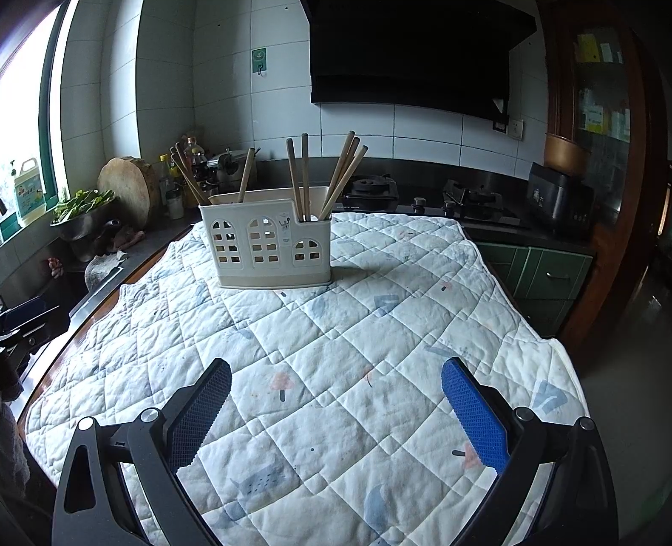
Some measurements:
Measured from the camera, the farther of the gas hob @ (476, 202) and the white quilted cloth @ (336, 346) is the gas hob.
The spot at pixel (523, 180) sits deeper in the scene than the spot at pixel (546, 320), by 18.9 cm.
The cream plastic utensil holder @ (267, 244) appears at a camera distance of 36.9 cm.
